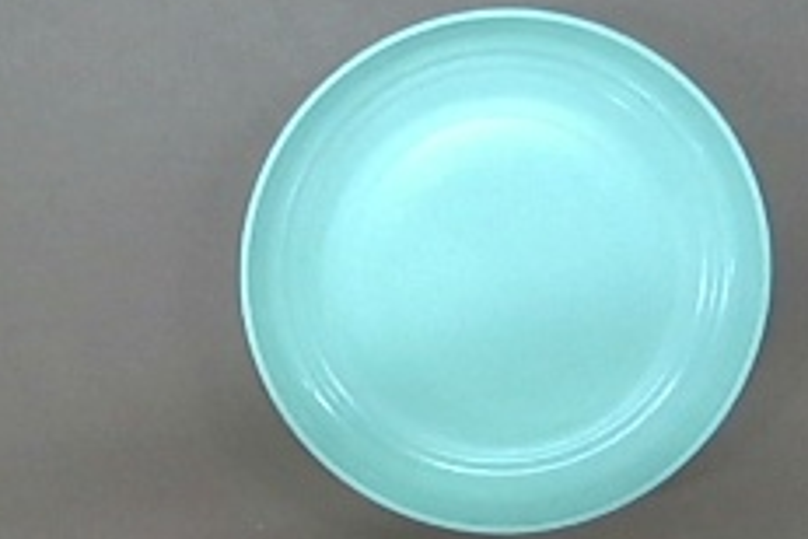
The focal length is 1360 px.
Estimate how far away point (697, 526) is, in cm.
54.9
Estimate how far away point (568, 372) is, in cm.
53.0
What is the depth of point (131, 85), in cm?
51.8
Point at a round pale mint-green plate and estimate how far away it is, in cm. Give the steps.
Position in the image: (508, 236)
Endpoints: (243, 271), (767, 271)
Apparent size = 767 - 243 = 524 px
Physical size ≈ 19.6 cm
Distance = focal length × physical size / apparent size = 1360 × 19.6 / 524 = 50.9 cm
